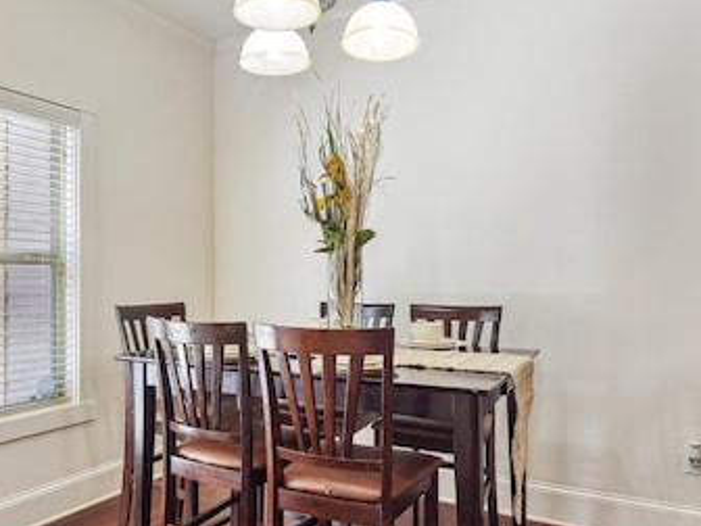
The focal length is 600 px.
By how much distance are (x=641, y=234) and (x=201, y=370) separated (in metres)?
2.11

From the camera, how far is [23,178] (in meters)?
2.85

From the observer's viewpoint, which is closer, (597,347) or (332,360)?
(332,360)

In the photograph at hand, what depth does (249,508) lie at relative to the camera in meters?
1.77

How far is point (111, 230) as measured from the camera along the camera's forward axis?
3.27 m

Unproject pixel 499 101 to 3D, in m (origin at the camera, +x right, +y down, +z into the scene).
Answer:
(0.76, -0.82, 3.18)

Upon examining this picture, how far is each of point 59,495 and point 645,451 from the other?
9.33ft

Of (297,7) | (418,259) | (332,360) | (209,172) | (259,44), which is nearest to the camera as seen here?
(332,360)

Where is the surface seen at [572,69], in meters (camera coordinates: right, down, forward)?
(1.06, -0.93, 3.02)

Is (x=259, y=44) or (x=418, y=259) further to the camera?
(x=418, y=259)

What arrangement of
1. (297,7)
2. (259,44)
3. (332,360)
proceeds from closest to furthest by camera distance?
(332,360), (297,7), (259,44)

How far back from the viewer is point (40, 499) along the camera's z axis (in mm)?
2791

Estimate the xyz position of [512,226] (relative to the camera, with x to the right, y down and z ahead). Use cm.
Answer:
(82, -18, 313)

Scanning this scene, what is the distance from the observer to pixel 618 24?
2932mm

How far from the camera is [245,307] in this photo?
12.8 feet

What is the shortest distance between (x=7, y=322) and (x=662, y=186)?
3.11m

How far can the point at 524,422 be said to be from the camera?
2100 millimetres

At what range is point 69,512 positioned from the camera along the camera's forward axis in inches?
115

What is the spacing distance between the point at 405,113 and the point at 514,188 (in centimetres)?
75

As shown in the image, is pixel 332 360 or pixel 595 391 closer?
pixel 332 360

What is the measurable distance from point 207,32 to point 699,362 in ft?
10.9

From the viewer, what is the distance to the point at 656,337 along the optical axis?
9.24 feet

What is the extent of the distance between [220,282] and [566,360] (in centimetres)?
221
